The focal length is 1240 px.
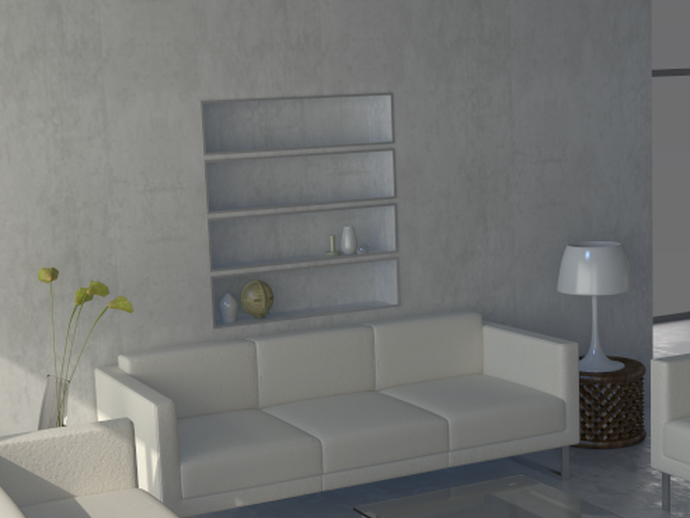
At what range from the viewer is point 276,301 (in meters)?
5.77

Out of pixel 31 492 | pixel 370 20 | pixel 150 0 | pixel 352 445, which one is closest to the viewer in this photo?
pixel 31 492

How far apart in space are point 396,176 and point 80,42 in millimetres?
1575

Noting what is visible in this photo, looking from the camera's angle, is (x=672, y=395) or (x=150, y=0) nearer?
(x=672, y=395)

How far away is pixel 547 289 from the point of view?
20.4 feet

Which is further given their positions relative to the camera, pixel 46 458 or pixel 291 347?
pixel 291 347

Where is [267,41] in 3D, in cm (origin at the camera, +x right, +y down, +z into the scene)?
(-34, -94, 541)

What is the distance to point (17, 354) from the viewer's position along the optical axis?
16.5 ft

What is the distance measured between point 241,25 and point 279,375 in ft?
4.94

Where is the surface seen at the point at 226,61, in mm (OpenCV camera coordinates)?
(-508, -845, 5327)

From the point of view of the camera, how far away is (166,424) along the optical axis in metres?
4.46

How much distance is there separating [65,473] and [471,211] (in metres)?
2.59

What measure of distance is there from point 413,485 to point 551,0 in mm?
2426

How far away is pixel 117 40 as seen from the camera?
16.7 feet

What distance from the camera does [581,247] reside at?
579cm

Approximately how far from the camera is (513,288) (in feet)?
20.1

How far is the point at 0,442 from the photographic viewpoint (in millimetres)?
4001

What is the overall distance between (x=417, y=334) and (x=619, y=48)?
185 centimetres

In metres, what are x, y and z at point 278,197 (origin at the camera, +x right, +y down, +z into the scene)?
(-0.31, -0.28, 5.73)

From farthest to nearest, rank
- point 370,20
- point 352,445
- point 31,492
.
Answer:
point 370,20 → point 352,445 → point 31,492

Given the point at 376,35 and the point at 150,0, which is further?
the point at 376,35

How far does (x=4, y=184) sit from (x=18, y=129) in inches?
8.9

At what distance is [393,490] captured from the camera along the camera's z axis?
527cm
